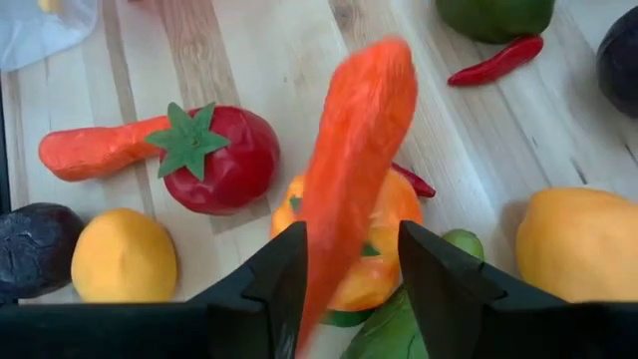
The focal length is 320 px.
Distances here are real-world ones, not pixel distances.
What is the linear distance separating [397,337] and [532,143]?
0.438ft

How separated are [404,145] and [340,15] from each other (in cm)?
10.8

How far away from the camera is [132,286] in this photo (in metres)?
0.189

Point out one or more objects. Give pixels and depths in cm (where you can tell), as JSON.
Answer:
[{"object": "thin red chili", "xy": [495, 61], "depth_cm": 19.1}, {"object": "orange tomato", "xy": [401, 215]}, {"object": "carrot", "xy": [90, 150], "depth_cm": 23.0}, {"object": "purple round", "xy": [36, 248], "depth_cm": 21.0}, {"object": "red tomato", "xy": [224, 164], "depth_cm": 17.1}, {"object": "green cucumber", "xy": [400, 334], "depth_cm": 15.7}]

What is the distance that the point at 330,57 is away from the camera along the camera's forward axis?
23.0cm

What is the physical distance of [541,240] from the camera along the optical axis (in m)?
0.144

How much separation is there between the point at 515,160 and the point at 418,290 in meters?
0.138

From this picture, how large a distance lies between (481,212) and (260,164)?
0.130 meters

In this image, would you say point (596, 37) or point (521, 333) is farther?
point (596, 37)

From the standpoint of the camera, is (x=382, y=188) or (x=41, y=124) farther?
(x=41, y=124)

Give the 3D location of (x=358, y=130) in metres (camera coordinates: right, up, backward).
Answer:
(0.013, 0.020, -0.125)

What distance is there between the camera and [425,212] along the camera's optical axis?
196mm

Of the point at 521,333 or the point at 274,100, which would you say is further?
the point at 274,100

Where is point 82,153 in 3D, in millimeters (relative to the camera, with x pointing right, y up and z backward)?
(-174, 20, -230)

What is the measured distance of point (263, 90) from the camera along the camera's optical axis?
23.9 cm

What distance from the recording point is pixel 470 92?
7.91 inches

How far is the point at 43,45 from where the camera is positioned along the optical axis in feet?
1.006

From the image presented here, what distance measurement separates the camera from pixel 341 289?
142mm
